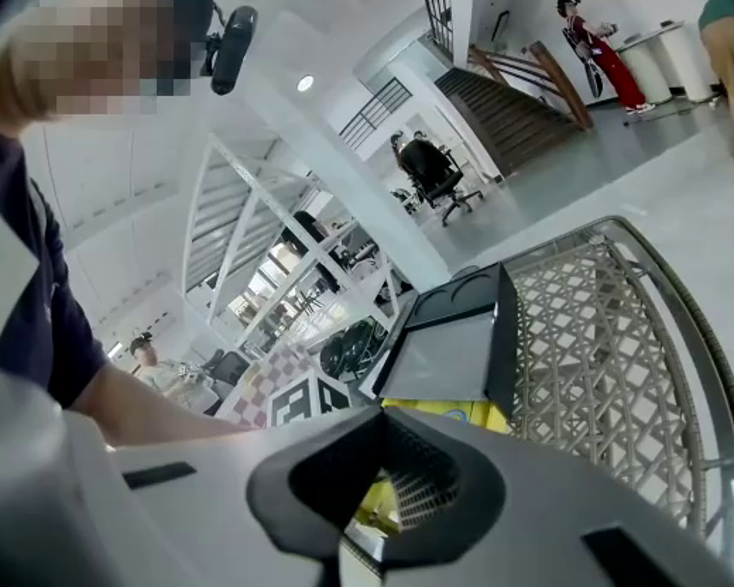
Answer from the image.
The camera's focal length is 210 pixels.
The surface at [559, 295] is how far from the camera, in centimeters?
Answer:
Close to 28.1 centimeters.
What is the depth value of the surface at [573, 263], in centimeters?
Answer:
About 29.7 centimeters from the camera.
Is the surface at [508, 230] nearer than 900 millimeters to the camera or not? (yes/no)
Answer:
No.
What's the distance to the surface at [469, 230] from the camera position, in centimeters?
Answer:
Maybe 184.0 centimeters.
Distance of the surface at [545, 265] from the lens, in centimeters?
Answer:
35.4 centimeters.
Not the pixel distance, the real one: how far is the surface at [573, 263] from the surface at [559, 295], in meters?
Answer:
About 0.089 meters.
